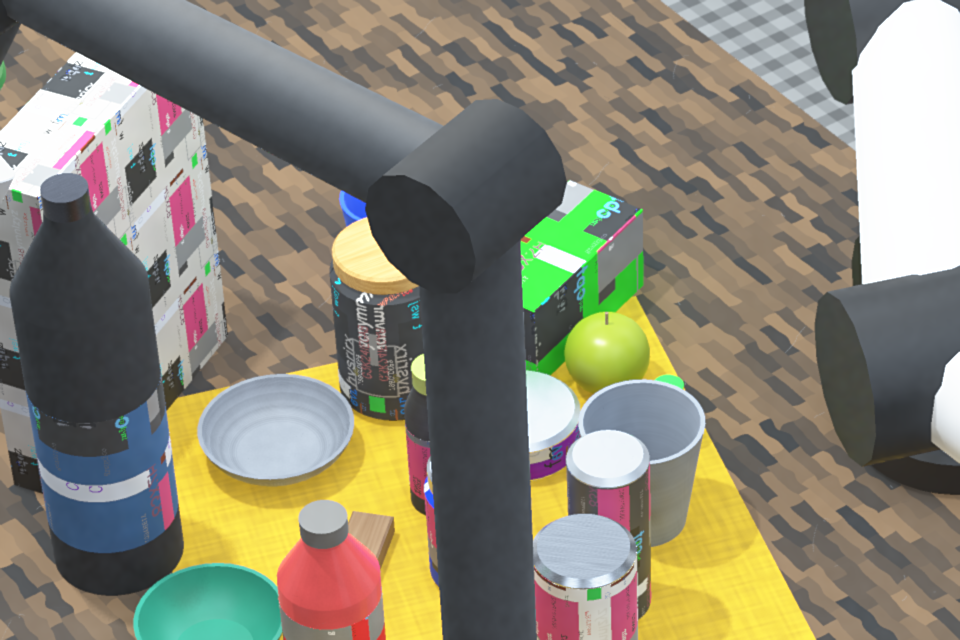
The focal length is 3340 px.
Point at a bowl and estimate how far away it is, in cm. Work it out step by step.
Pixel: (276, 429)
Endpoints: (198, 430), (352, 430)
Span in the image = 352 - 198 = 154 px
True span ≈ 10.7 cm
Depth = focal length × true span / span in the image = 3340 × 10.7 / 154 = 232.1 cm
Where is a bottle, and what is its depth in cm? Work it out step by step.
Pixel: (96, 399)
Endpoints: (26, 393), (160, 374)
Span in the image = √((160 - 26)² + (393 - 374)²) = 135 px
True span ≈ 8.6 cm
Depth = focal length × true span / span in the image = 3340 × 8.6 / 135 = 212.8 cm
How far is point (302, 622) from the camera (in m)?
2.065
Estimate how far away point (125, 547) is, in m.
2.204
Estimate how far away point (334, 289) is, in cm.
229.7
